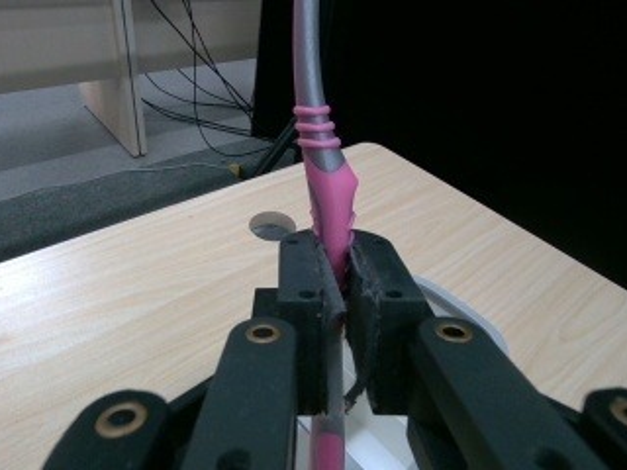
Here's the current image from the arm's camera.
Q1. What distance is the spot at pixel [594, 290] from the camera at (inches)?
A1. 17.4 in

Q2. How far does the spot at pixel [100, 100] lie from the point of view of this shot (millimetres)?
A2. 1677 mm

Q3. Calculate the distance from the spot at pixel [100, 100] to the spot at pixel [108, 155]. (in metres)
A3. 0.252 m

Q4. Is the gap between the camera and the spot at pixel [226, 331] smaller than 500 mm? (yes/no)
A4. yes

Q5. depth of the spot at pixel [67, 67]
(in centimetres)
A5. 130.7 cm

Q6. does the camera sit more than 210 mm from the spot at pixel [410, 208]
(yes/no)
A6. yes

